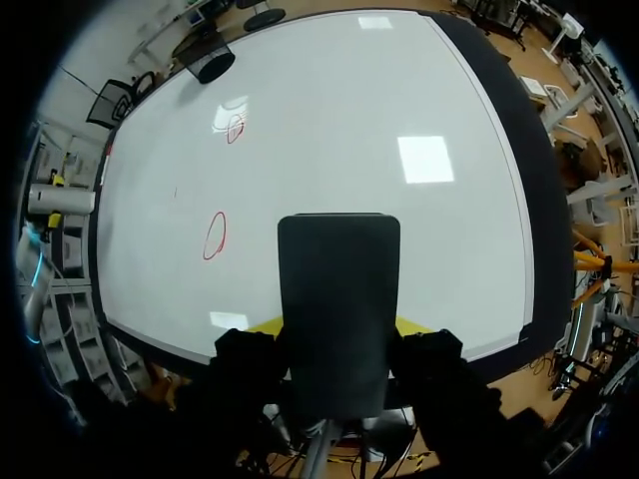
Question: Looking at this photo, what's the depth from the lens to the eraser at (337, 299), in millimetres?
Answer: 80 millimetres.

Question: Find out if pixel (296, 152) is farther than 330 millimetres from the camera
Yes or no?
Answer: No.

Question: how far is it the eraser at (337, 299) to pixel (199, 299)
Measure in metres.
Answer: 0.227 metres.

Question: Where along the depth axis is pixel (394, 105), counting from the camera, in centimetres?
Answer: 19.7 centimetres.

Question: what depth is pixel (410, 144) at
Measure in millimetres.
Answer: 192 millimetres.

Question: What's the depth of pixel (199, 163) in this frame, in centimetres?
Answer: 23.0 centimetres.

